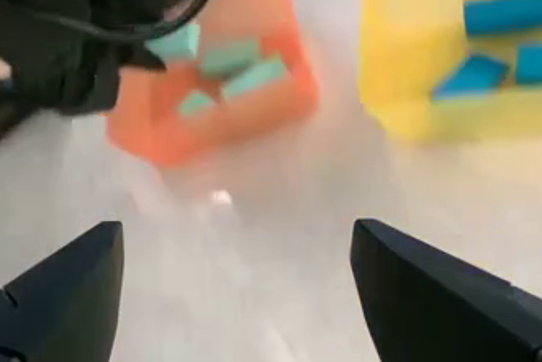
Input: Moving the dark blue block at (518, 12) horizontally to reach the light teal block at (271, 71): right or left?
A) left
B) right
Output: A)
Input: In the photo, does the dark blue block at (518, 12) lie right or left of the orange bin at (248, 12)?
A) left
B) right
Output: B)
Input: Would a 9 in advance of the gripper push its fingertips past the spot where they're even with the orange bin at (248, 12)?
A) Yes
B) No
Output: B)
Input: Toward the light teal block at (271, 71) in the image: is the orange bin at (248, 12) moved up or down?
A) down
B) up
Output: A)
